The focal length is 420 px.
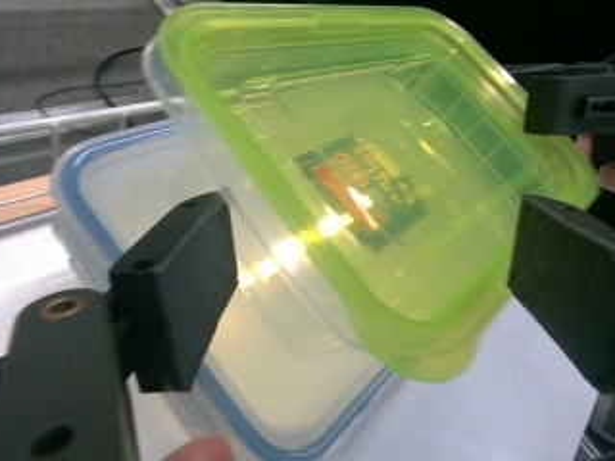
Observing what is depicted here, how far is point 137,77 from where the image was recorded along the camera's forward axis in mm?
1498

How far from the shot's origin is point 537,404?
1.644ft

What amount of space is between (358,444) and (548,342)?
1.142 ft

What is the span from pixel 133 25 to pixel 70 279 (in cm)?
158.1

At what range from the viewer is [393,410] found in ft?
1.40

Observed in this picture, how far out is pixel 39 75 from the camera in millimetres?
1339

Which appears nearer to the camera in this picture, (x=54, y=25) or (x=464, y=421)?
(x=464, y=421)

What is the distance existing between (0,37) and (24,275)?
138.0 cm

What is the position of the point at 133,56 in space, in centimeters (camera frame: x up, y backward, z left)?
(62.3, -155.0, 61.8)

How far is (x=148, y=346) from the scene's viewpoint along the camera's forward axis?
0.08m

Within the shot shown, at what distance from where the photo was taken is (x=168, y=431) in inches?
13.07

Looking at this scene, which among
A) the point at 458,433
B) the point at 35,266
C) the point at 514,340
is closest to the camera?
the point at 35,266

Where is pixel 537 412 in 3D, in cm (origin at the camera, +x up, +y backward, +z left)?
(-22.8, -49.5, -28.8)

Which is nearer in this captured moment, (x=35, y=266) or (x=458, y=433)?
(x=35, y=266)

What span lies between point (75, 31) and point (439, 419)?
1.67 metres

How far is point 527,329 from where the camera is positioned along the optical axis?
566 millimetres

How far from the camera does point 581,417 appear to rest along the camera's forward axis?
20.33 inches

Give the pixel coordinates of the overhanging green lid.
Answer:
(362, 183)
